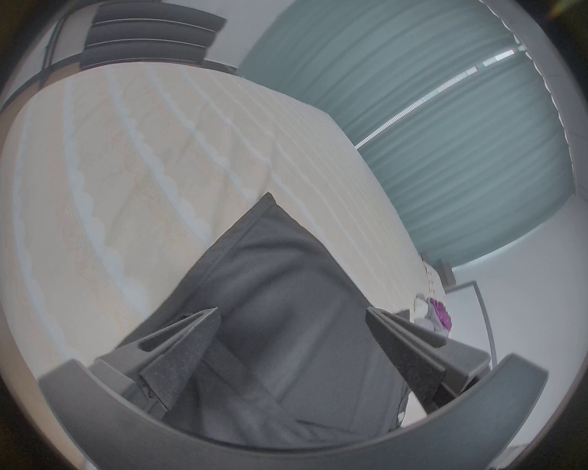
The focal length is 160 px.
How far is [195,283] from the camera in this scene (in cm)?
11.3

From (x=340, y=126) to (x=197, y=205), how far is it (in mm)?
1516

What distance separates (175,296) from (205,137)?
7.95 inches

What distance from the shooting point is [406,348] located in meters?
0.051

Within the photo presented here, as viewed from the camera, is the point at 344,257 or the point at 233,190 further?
the point at 344,257

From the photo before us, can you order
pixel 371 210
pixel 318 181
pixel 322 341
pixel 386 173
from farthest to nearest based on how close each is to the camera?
1. pixel 386 173
2. pixel 371 210
3. pixel 318 181
4. pixel 322 341

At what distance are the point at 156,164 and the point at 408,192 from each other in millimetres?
1632

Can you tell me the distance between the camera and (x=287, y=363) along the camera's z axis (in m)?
0.133

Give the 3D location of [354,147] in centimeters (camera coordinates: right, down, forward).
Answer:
(43.2, -62.7, 100.8)

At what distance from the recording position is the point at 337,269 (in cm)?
24.6

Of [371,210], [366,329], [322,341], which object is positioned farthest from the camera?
[371,210]

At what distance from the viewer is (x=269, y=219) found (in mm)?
192

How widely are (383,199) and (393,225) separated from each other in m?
0.203

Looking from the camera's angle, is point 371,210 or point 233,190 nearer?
point 233,190

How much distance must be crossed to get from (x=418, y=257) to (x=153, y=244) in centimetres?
152.9

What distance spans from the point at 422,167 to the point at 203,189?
1.590 metres

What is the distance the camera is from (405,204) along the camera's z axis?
1277 mm

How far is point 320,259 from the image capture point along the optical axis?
0.228m

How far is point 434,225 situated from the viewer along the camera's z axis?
4.042 feet

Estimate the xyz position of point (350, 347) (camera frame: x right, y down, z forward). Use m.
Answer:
(0.084, 0.168, 0.199)

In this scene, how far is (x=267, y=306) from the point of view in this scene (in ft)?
0.480

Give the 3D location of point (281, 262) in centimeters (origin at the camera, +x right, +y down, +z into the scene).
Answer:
(-1.4, 3.1, 17.8)

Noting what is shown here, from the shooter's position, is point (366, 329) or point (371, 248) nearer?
point (366, 329)
